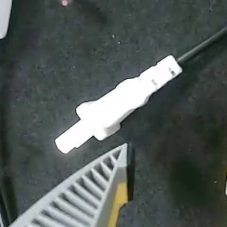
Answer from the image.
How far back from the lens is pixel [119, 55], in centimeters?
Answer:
14.9
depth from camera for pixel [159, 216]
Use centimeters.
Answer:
14.1
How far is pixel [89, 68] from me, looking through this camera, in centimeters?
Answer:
15.4
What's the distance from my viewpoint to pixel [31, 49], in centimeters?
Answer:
16.6
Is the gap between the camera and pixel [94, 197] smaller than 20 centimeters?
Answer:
yes
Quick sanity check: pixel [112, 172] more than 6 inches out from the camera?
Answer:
no
